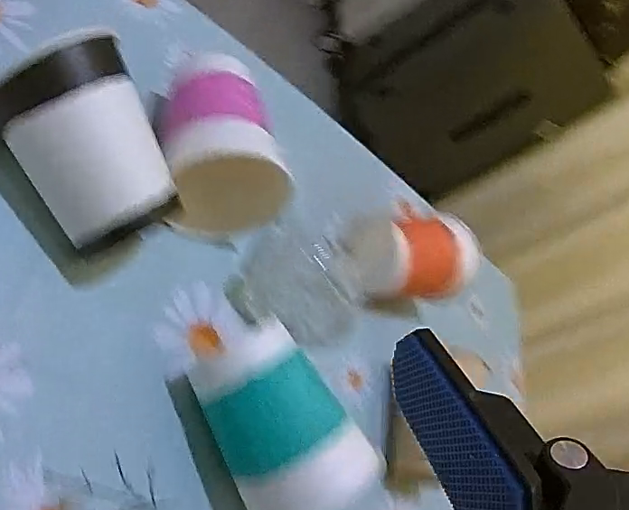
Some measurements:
Q1. Is the black-and-white cup at (84, 153) more remote from the camera than the pink-banded cup at (224, 153)?
A1. no

Q2. What's the length of the vector from the orange cup at (423, 257) to the black-and-white cup at (84, 153) in mm? Number only.
A2. 262

Q3. What's the range from the camera to the point at (230, 484) in mm? Number only.
A3. 281

Q4. How far is the point at (324, 286) located from the teal-banded cup at (283, 433) in mm? Number only.
A4. 90

Q5. If I drew a straight line from the point at (456, 310) to the pink-banded cup at (224, 153), how long would it be in mm? Number only.
A5. 353

Q6. Which is nearest the camera out of the orange cup at (423, 257) and the teal-banded cup at (283, 433)?
A6. teal-banded cup

Q7. what's the real distance the point at (451, 110) to the point at (68, 344)
Measure in mm. Number only.
A7. 1138

Q8. Camera distance of the point at (456, 310) in mm? Number only.
A8. 546

